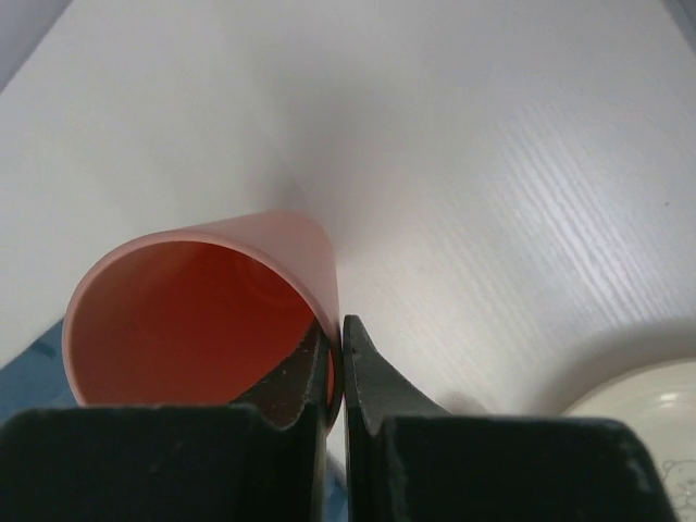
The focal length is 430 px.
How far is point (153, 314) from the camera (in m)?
0.166
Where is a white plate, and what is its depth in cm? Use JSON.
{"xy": [654, 399], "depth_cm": 24.3}
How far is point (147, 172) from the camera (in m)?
0.284
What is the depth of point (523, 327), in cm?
25.5
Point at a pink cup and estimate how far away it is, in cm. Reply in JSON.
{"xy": [185, 314], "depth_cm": 18.7}
